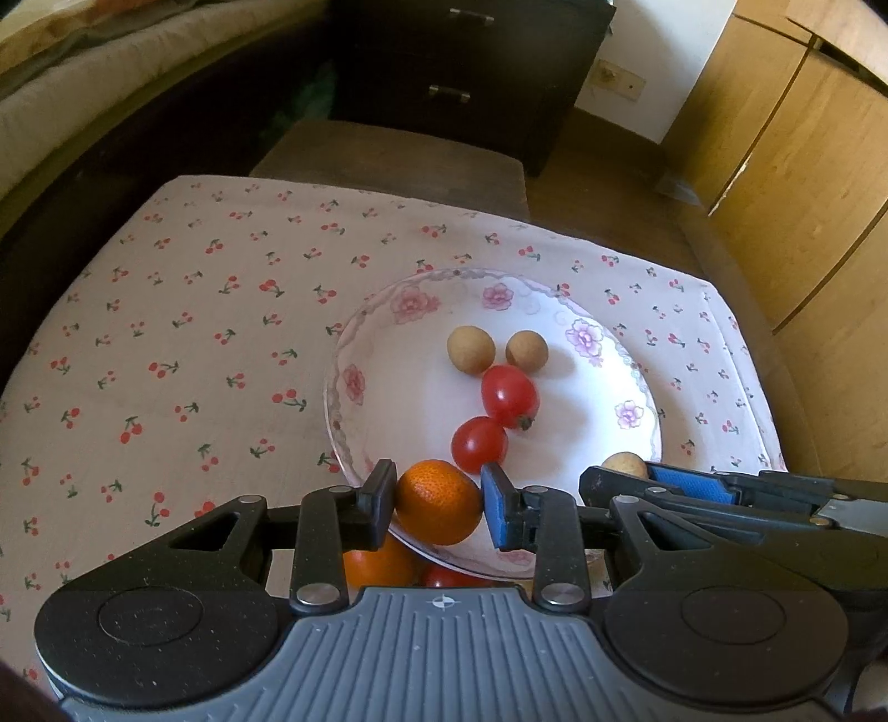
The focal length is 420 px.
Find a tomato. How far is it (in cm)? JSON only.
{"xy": [510, 397], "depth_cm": 21.0}
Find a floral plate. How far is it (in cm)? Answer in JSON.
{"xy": [395, 399], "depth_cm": 22.0}
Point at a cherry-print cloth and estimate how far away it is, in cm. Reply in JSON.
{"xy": [165, 392], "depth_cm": 19.4}
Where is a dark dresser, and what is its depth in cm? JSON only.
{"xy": [488, 74], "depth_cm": 72.0}
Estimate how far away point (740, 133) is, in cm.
72.6
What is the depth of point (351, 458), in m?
0.173
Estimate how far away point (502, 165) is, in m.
0.430
